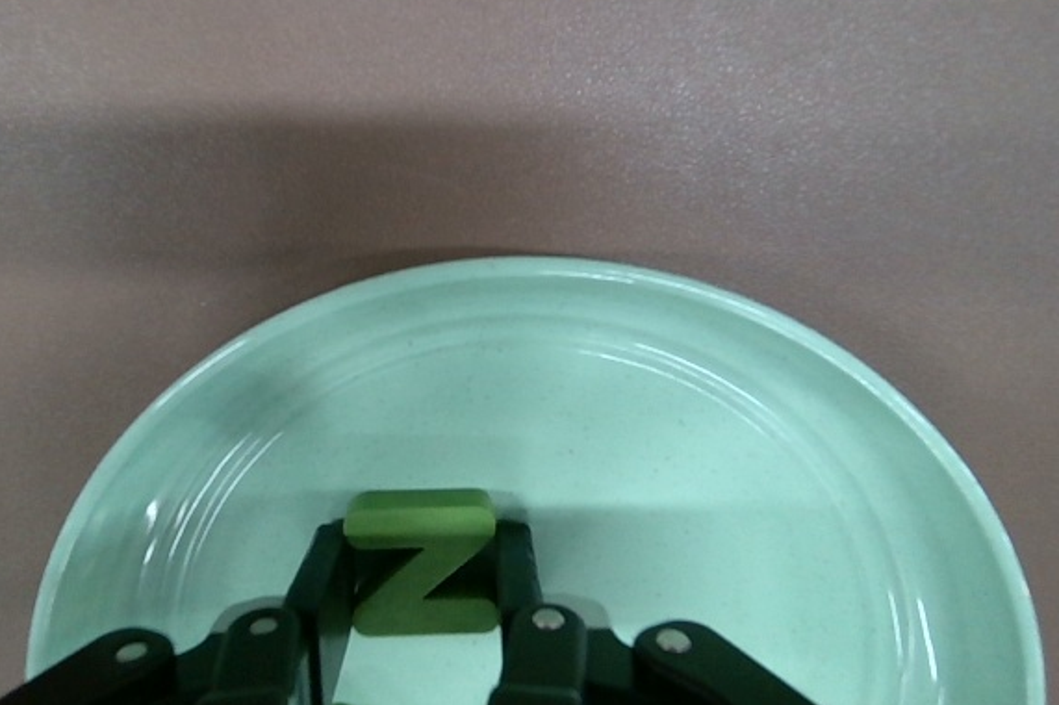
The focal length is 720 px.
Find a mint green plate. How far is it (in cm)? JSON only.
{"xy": [707, 464], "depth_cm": 15.0}
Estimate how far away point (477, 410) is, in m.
0.15
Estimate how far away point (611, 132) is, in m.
0.14
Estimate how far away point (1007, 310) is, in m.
0.15
